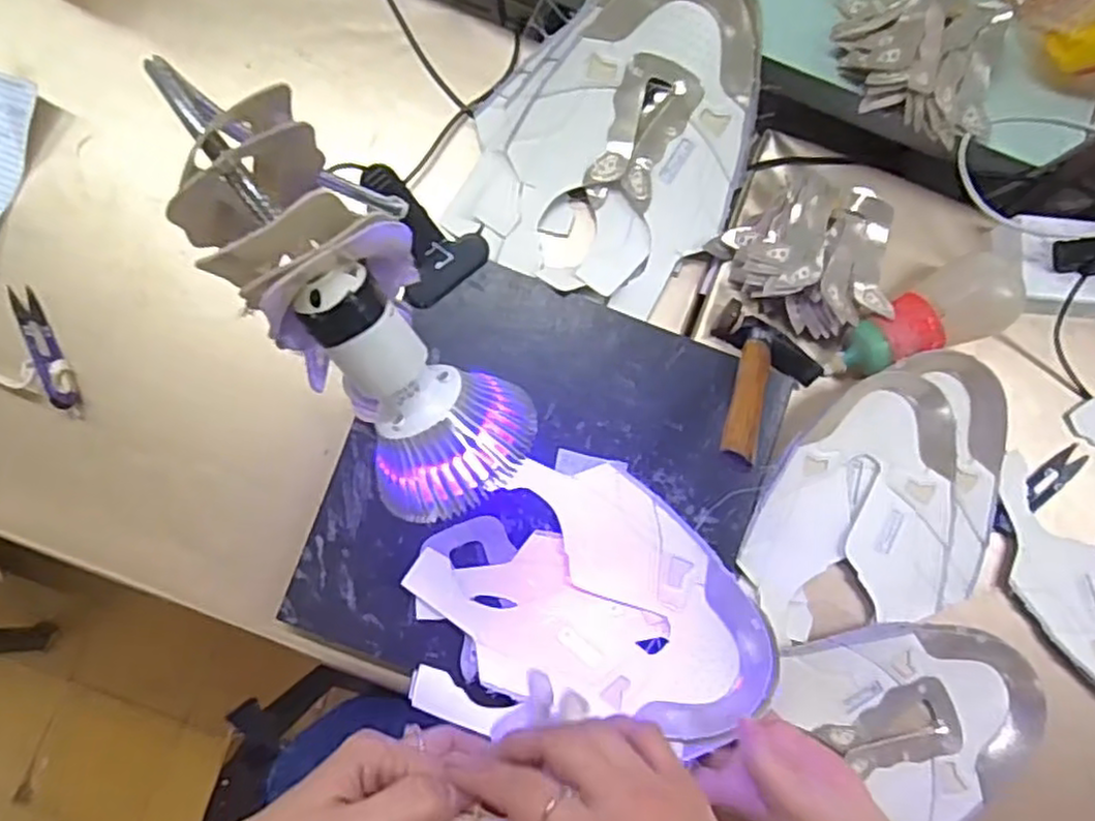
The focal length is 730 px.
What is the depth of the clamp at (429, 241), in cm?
55.8
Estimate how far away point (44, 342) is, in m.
0.54
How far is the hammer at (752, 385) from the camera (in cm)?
53.3
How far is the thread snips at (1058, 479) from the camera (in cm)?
60.0
